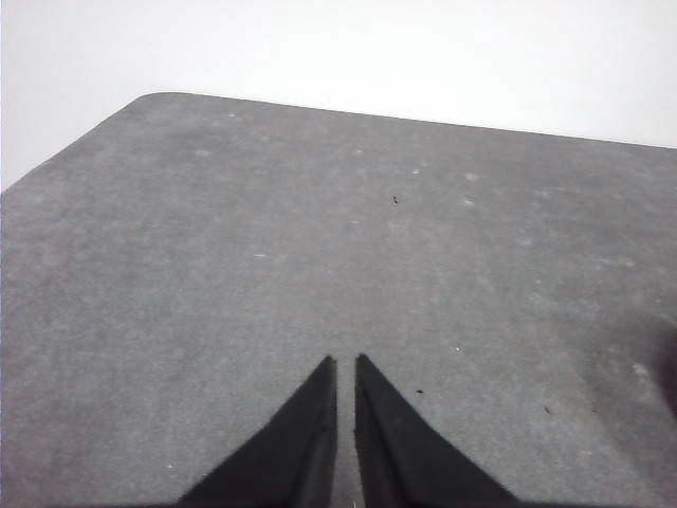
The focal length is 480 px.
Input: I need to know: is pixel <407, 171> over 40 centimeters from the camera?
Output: Yes.
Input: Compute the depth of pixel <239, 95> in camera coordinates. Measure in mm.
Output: It's roughly 695 millimeters from the lens.
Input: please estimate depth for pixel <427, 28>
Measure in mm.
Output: Looks like 644 millimeters.
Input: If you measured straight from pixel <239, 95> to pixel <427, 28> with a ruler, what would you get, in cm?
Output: Roughly 27.7 centimeters in a straight line.
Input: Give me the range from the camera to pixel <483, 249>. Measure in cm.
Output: 41.8 centimeters.
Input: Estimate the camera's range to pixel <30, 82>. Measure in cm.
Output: Estimated at 67.7 centimeters.
